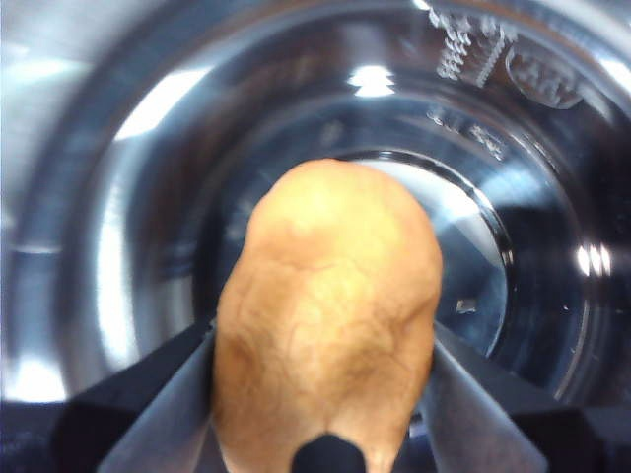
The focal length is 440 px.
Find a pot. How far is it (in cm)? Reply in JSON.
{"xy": [118, 197], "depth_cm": 15.4}
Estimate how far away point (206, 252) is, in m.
0.20
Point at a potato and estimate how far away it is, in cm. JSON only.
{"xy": [329, 315], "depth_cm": 9.0}
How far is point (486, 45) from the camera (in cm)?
14.3
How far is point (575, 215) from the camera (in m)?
0.18
